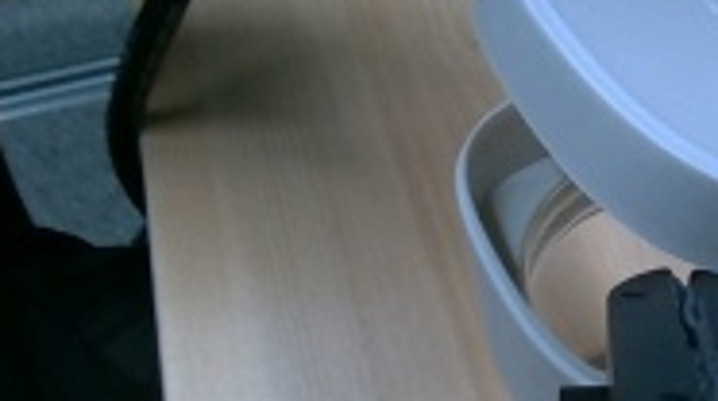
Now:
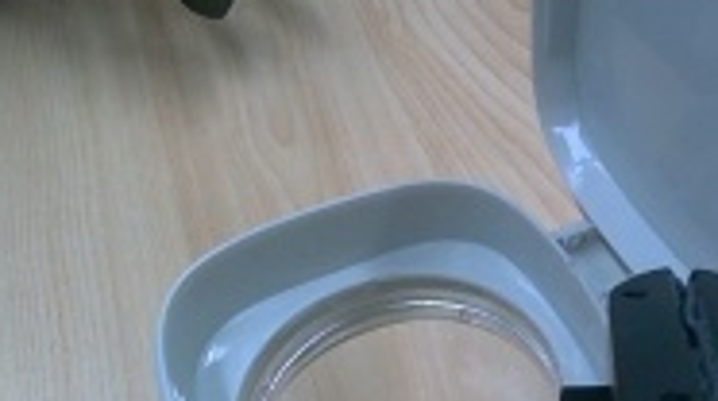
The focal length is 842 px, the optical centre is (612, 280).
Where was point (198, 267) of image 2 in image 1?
[486, 121]
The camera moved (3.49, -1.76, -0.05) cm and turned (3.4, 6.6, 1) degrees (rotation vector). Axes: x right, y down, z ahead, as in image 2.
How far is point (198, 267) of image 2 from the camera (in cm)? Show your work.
Match in image 1: (486, 121)
Lens distortion: small
Corrected for the turn = (486, 121) rotated by (-3.4, -6.6, -1) degrees = (384, 172)
Disparity in x = 384 − 198 = 186 px
Pixels from centre = 384 − 612 = -228 px
Depth = (focal length × move right − pixels from centre × move ahead) ÷ disparity = (842 × 3.49 − (-228) × (-0.05)) ÷ 186 = (2938.58 − 11.4) ÷ 186 = 2927.18 ÷ 186 = 15.7 cm
